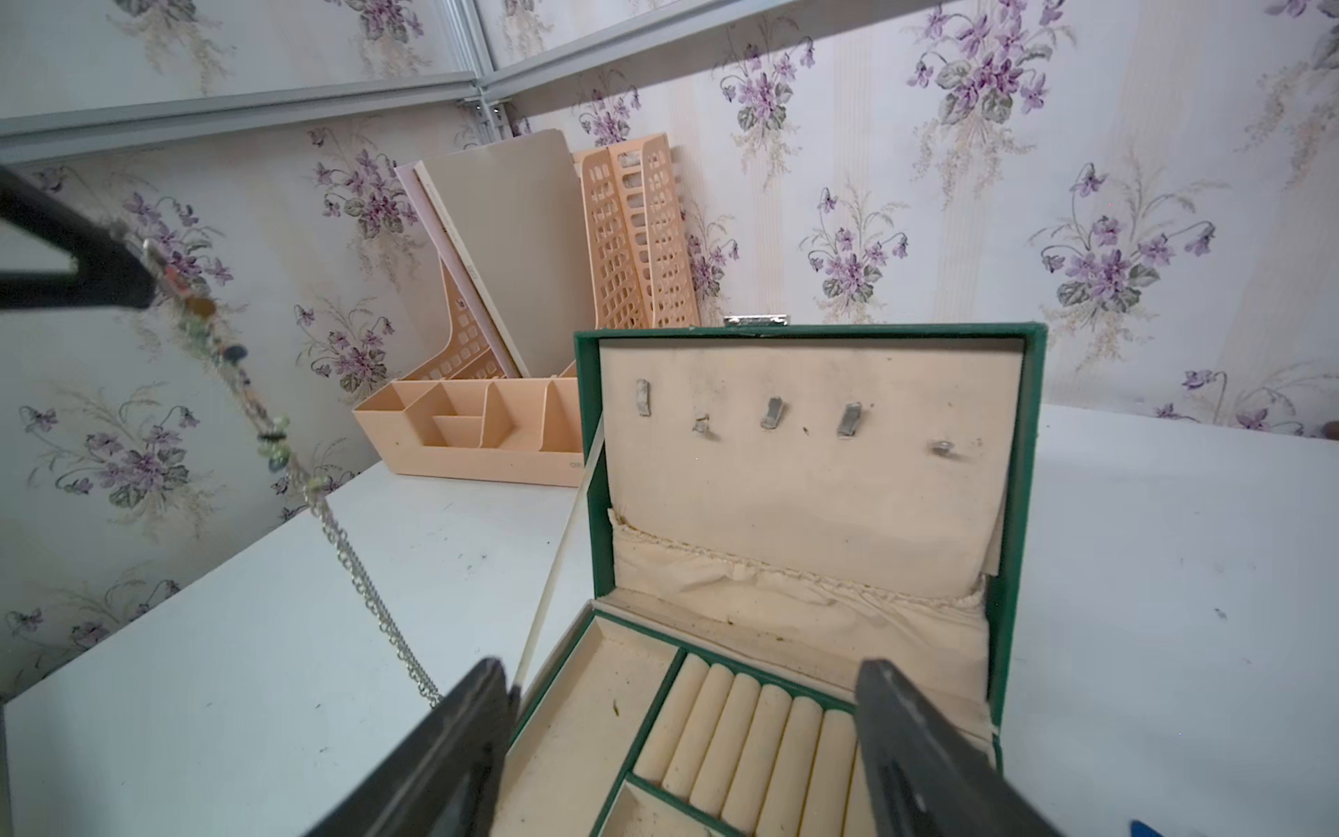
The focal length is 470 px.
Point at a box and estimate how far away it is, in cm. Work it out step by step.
Pixel: (806, 538)
Opposite edges: (592, 561), (1014, 606)
Apparent size = √((1014 − 592)² + (606 − 561)²) = 424 px
Actual size ≈ 23.1 cm
Depth = focal length × actual size / apparent size = 470 × 23.1 / 424 = 25.6 cm
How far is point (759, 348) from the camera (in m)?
0.248
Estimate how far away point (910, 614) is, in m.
0.230
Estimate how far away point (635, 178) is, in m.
0.640
